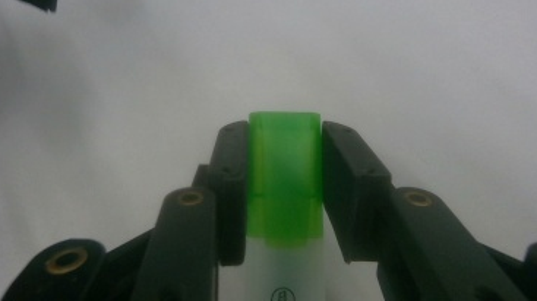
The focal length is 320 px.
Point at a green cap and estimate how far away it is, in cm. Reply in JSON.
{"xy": [284, 193], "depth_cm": 9.1}
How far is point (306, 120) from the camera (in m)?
0.094
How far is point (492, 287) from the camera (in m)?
0.048
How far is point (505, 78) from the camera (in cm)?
15.9
